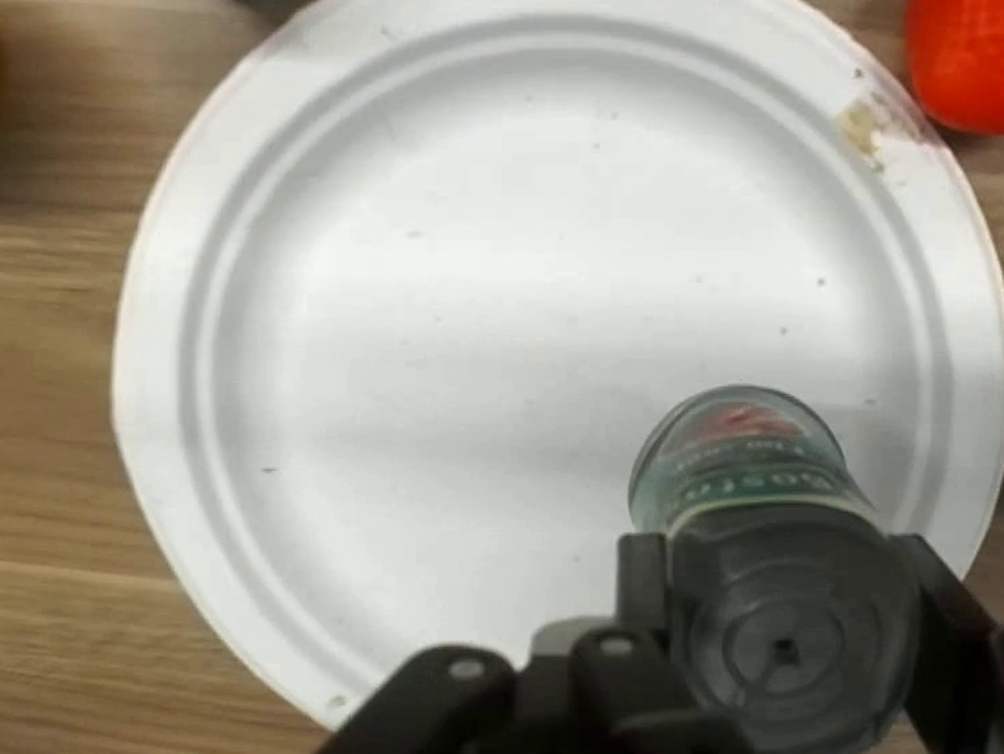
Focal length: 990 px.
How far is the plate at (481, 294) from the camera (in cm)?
23.7
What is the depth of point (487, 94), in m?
0.234
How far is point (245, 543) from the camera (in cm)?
27.2
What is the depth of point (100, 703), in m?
0.308
